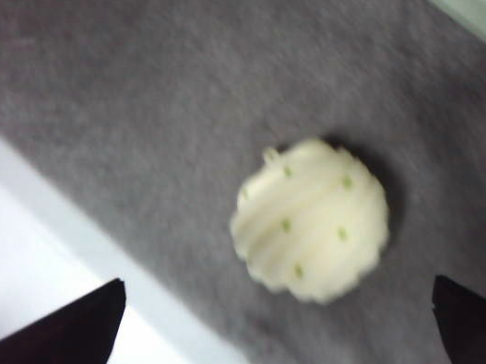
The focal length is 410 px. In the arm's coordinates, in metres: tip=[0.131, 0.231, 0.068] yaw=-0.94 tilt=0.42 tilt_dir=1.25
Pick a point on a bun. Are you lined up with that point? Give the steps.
Bun: pixel (310, 218)
Going straight down, the gripper lands at: (297, 274)
Gap right in the picture ≈ 0.004 m
Gap up in the picture ≈ 0.019 m
Picture right, in the arm's axes = (cos(yaw), sin(yaw)) = (cos(-0.94), sin(-0.94)) = (0.590, -0.808)
Picture up, in the arm's axes = (-sin(yaw), cos(yaw)) = (0.808, 0.590)
Move = gap right × picture right + gap up × picture up = 0.004 × (0.590, -0.808) + 0.019 × (0.808, 0.590) = (0.018, 0.008) m
Target = tip + move = (0.131, 0.231) + (0.018, 0.008) = (0.149, 0.239) m
Length of the move = √(0.018² + 0.008²) = 0.01970 m
Lined up (within 0.02 m)? 0.01970 < 0.02, so yes
